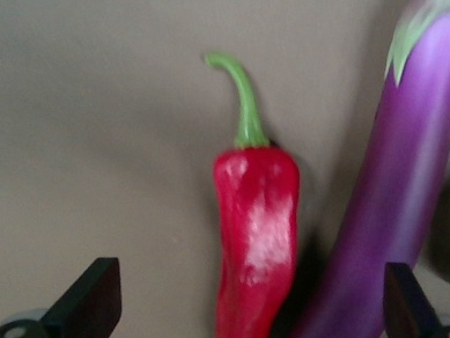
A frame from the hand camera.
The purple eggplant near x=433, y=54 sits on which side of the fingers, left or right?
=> right
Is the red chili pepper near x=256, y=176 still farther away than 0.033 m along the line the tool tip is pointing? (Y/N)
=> Y
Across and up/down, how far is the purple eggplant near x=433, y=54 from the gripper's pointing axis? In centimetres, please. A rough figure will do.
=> right: 7 cm and up: 9 cm
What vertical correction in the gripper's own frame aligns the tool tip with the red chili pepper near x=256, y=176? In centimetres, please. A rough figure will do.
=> up: 3 cm
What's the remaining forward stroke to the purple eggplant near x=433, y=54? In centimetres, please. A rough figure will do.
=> 3 cm
